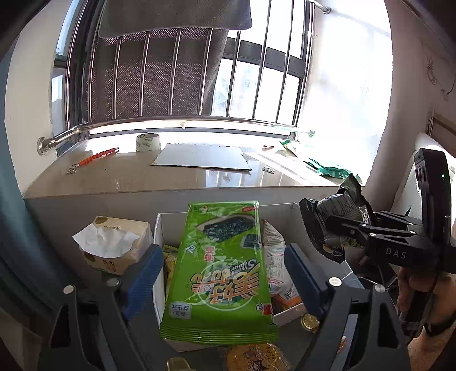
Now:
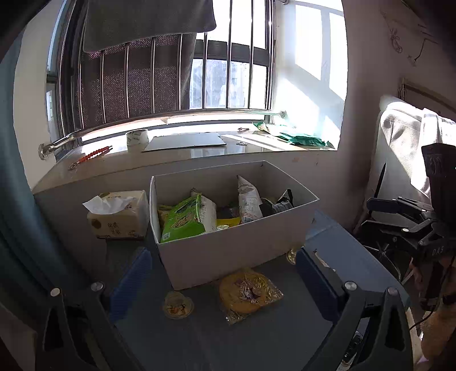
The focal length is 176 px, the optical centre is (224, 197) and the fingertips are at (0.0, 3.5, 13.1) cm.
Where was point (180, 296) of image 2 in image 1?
[184, 364]
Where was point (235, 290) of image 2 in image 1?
[244, 361]
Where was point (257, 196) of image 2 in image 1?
[285, 253]
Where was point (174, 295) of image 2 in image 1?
[177, 362]
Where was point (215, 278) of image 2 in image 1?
[223, 344]
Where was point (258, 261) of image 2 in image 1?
[271, 328]
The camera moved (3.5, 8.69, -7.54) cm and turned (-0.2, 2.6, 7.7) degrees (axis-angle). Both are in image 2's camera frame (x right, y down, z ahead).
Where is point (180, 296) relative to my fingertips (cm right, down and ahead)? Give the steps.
Match in image 1: (184, 364)
Lens distortion: too large to triangulate
Depth by eye ≈ 22.6 cm
Right of the camera ≈ -6.5 cm
Down from the camera ≈ 14.6 cm
From the fingertips = (right, down, depth) − fingertips = (-6.5, 14.6, 22.6) − (0.0, 3.5, 13.1) = (-6.5, 11.1, 9.5) cm
Is that point where the fingertips would close? no
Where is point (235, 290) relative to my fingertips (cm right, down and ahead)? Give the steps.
Match in image 1: (244, 361)
Lens distortion: too large to triangulate
Depth by eye ≈ 24.8 cm
Right of the camera ≈ 1.7 cm
Down from the camera ≈ 14.4 cm
From the fingertips = (right, down, depth) − fingertips = (1.7, 14.4, 24.8) − (0.0, 3.5, 13.1) = (1.7, 10.9, 11.7) cm
Is that point where the fingertips would close? no
